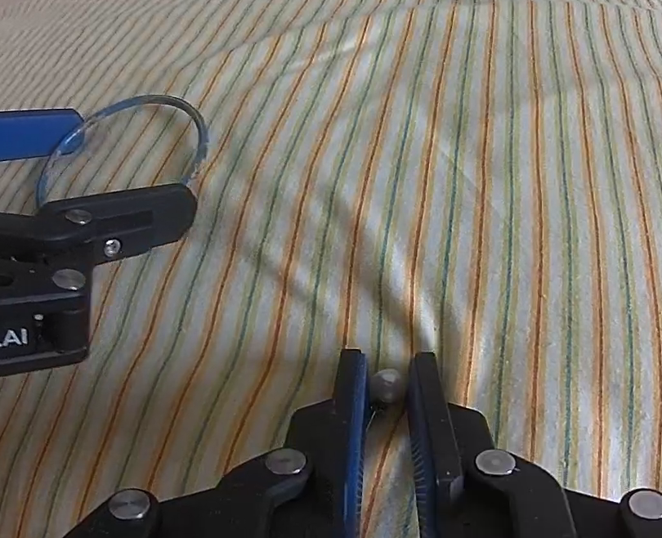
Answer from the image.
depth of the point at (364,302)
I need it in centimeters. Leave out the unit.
13.7
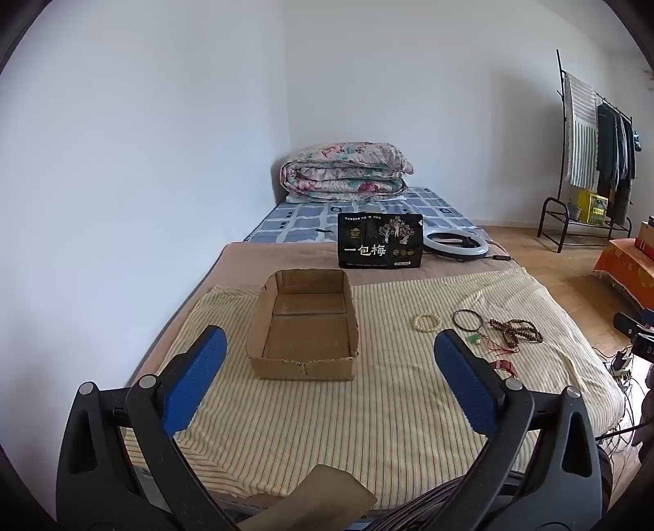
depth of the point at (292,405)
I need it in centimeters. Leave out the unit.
32.8
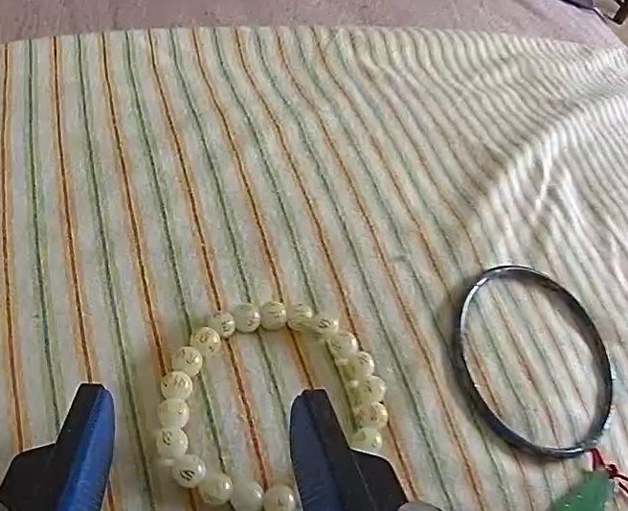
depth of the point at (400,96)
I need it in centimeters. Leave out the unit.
24.5
